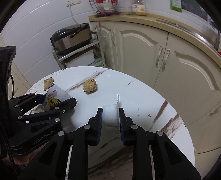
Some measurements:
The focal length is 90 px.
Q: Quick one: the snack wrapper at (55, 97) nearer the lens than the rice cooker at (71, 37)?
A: yes
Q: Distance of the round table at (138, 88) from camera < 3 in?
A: no
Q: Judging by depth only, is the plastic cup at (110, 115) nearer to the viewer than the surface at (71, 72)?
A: yes
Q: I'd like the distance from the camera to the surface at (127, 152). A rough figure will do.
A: 3 in
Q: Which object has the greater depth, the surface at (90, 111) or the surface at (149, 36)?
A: the surface at (149, 36)
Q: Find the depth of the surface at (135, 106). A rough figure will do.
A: 5 in
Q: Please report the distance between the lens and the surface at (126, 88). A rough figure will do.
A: 6 in
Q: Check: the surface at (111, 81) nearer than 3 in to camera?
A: no
